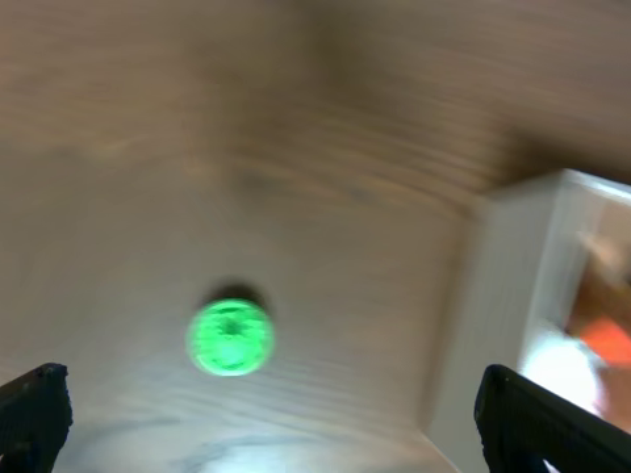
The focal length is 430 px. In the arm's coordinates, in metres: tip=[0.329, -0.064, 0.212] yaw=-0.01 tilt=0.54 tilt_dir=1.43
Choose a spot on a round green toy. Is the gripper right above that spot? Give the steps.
Round green toy: pixel (230, 333)
Spot straight below the gripper: (243, 308)
Error right in the picture ≈ -0.008 m
Error up in the picture ≈ -0.017 m
Picture right, in the arm's axes = (cos(yaw), sin(yaw)) = (cos(-0.01), sin(-0.01)) = (1.000, -0.010)
Picture up, in the arm's axes = (-sin(yaw), cos(yaw)) = (0.010, 1.000)
Move = error right * picture right + error up * picture up = -0.008 * (1.000, -0.010) + (-0.017) * (0.010, 1.000) = (-0.008, -0.017) m
Goal = tip + move = (0.329, -0.064) + (-0.008, -0.017) = (0.321, -0.081) m
Length of the move = sqrt((-0.008)^2 + (-0.017)^2) = 0.019 m
Lined up (within 0.02 m)? 0.019 < 0.02, so yes
